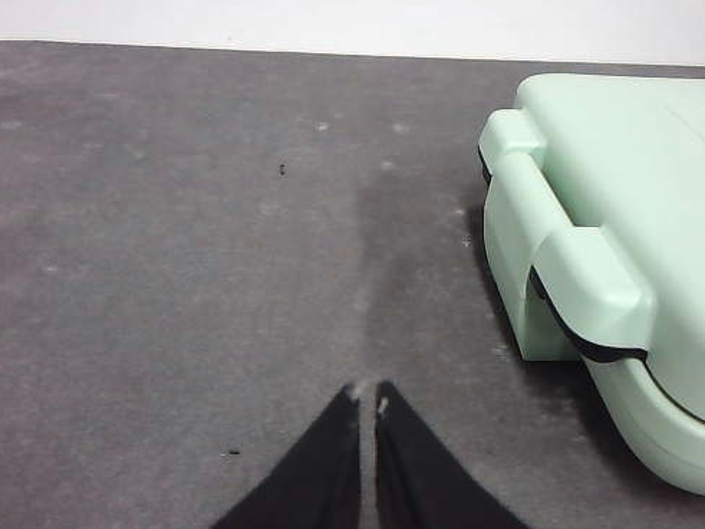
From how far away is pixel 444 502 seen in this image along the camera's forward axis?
0.263 feet

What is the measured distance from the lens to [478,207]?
1.403ft

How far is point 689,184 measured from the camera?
0.27 m

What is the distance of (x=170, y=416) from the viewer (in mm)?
274

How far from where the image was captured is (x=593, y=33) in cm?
68.9

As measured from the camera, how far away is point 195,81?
23.71 inches

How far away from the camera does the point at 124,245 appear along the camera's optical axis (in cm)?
37.5

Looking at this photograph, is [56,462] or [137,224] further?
[137,224]

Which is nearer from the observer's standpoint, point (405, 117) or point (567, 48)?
point (405, 117)

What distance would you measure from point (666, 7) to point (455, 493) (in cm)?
73.5

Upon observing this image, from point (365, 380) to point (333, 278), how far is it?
0.08 m

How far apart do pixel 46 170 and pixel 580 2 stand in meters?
0.54

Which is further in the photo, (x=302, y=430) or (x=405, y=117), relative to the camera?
(x=405, y=117)

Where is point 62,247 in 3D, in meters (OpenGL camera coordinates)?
(-0.162, 0.009, -0.371)

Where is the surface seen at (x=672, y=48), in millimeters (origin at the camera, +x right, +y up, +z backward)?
(349, 236, -700)

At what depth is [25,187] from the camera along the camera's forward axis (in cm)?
42.3

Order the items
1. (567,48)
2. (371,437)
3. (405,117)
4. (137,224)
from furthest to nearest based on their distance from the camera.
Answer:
(567,48) > (405,117) > (137,224) > (371,437)

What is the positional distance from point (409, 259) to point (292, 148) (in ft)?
0.54

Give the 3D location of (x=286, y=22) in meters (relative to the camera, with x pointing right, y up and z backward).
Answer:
(-0.068, 0.251, -0.672)

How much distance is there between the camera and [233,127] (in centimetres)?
51.9

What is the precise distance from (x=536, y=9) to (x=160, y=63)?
387 mm

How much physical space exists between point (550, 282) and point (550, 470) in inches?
2.95

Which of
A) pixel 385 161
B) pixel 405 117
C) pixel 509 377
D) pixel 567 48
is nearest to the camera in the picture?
pixel 509 377
